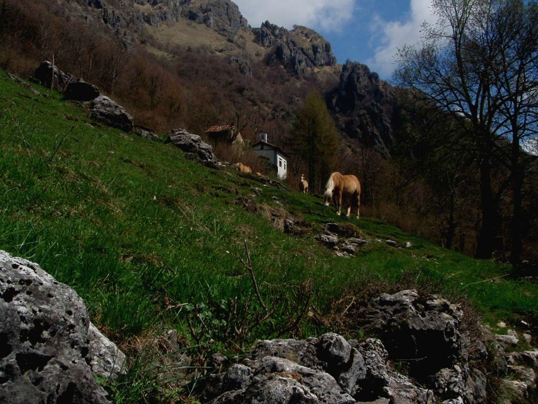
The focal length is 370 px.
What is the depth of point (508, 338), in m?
6.06
